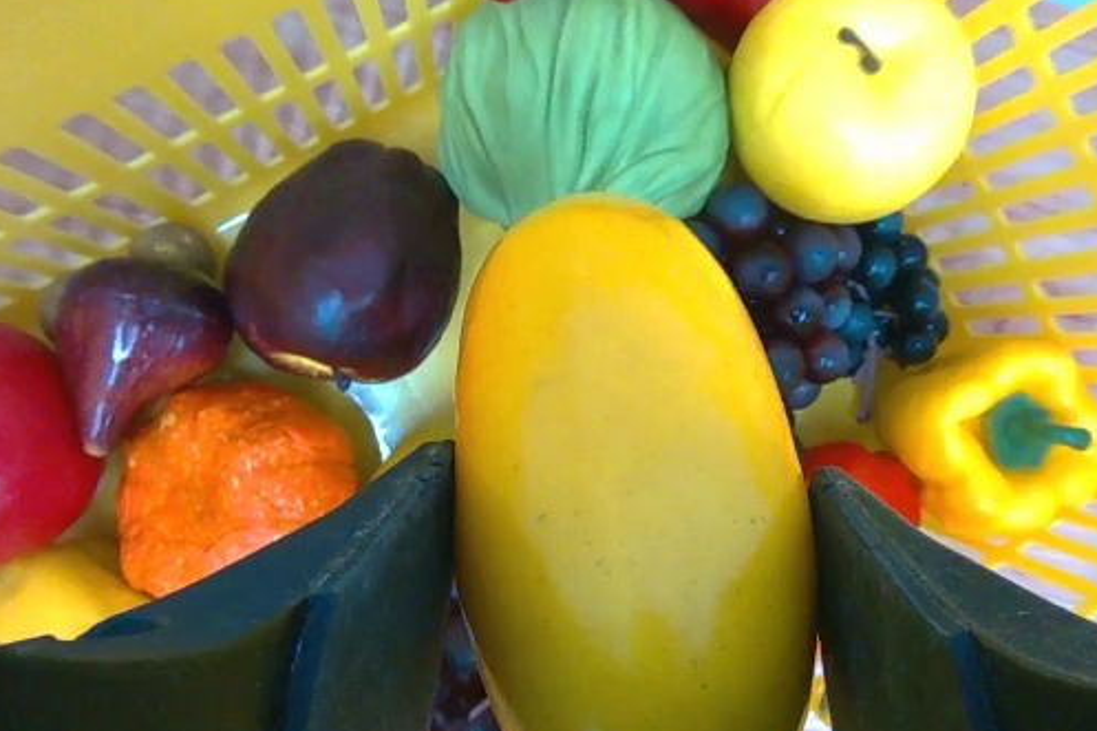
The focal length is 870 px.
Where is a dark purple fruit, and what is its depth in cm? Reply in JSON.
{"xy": [345, 259], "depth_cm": 26.2}
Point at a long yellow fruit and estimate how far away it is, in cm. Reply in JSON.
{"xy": [627, 515], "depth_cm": 11.5}
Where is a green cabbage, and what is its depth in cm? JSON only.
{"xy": [586, 91], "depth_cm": 25.2}
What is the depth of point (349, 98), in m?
0.29
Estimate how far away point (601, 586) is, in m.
0.11
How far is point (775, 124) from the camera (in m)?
0.27
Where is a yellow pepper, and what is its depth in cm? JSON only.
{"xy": [981, 436], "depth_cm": 30.7}
